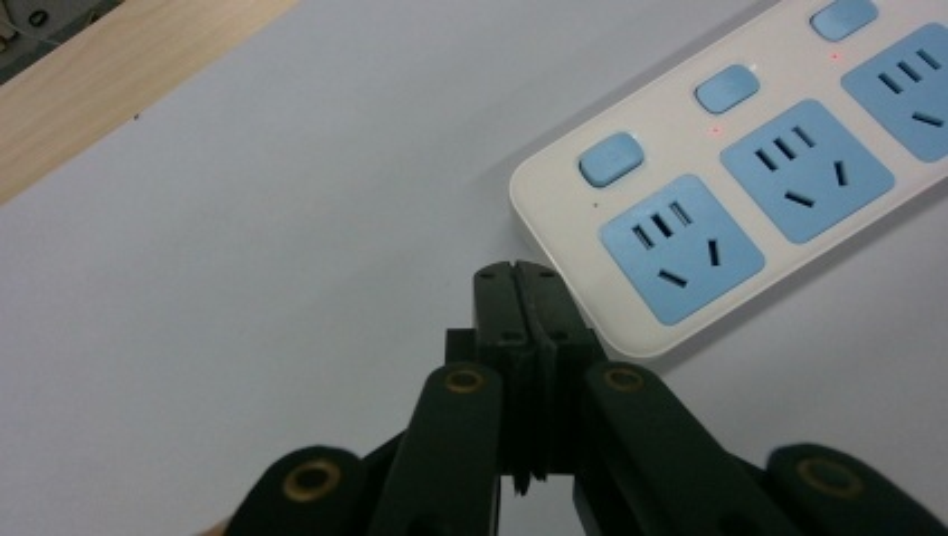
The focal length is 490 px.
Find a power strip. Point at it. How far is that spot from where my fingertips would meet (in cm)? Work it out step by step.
Where the fingertips would meet: pixel (515, 300), depth ≈ 11.4 cm
Power strip: pixel (779, 139), depth ≈ 14.1 cm
Ahead = object depth − fingertip depth = 14.1 − 11.4 = 2.7 cm
Right of the fingertips ≈ 8.0 cm
Down from the fingertips ≈ -4.5 cm
Distance = √(ahead² + right² + down²) = √(2.7² + 8.0² + (-4.5)²) = 9.6 cm
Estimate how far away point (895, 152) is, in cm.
13.5
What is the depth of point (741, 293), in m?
0.133
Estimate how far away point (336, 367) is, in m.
0.176
